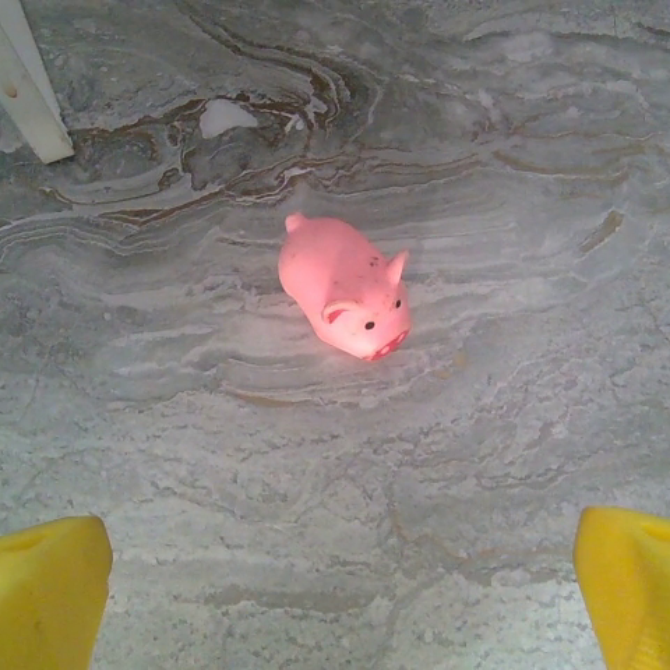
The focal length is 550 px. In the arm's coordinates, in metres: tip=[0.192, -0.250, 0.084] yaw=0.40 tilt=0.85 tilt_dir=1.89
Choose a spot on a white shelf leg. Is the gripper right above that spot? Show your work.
White shelf leg: at (10, 71)
Going straight down, the gripper lands at: (317, 553)
Error right in the picture ≈ -0.095 m
Error up in the picture ≈ 0.130 m
Picture right, in the arm's axes = (cos(yaw), sin(yaw)) = (cos(0.40), sin(0.40)) = (0.921, 0.389)
Picture up, in the arm's axes = (-sin(yaw), cos(yaw)) = (-0.389, 0.921)
Move = error right × picture right + error up × picture up = -0.095 × (0.921, 0.389) + 0.130 × (-0.389, 0.921) = (-0.138, 0.083) m
Goal = tip + move = (0.192, -0.250) + (-0.138, 0.083) = (0.054, -0.167) m
Distance to move = √((-0.138)² + 0.083²) = 0.161 m
Lined up (within 0.02 m)? 0.161 ≥ 0.02, so no
